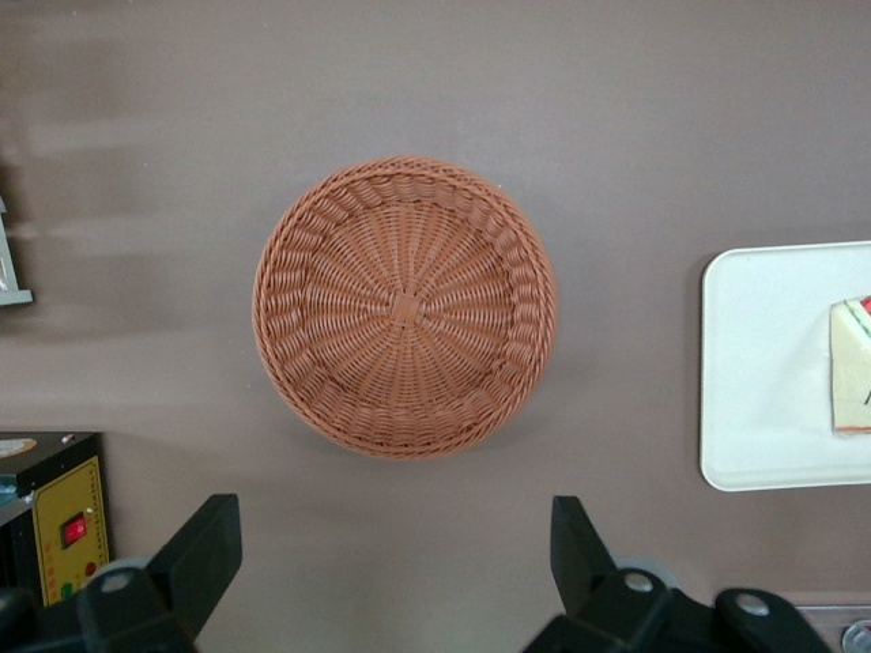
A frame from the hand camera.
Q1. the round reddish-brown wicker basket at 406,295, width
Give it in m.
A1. 0.289 m

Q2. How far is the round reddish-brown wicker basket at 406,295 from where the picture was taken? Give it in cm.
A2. 54.5 cm

